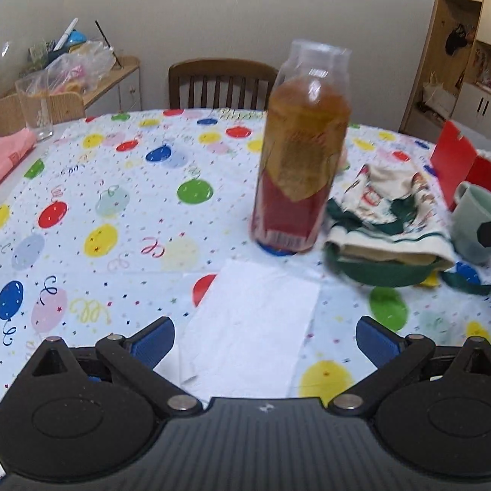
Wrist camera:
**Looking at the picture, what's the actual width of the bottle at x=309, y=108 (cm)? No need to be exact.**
About 6 cm.

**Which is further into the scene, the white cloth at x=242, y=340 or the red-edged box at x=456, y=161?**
The red-edged box, I'd say.

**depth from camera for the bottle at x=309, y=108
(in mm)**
Roughly 176 mm.

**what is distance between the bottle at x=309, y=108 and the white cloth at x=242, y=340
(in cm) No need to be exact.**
That's roughly 17 cm.

